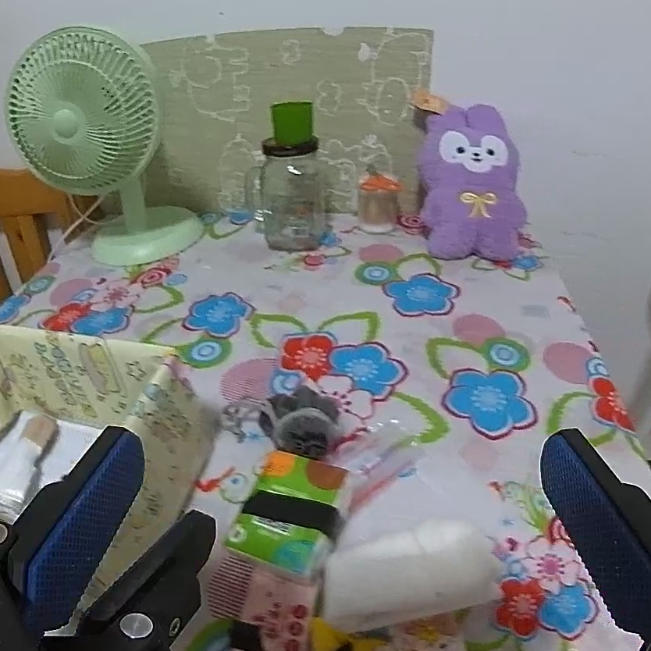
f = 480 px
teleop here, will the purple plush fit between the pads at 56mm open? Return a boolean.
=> false
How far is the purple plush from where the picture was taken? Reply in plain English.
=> The camera is 572mm from the purple plush.
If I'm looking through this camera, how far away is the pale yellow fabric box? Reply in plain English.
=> About 307mm.
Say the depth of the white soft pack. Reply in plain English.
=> The depth is 213mm.
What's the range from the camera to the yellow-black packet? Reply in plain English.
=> It's about 191mm away.
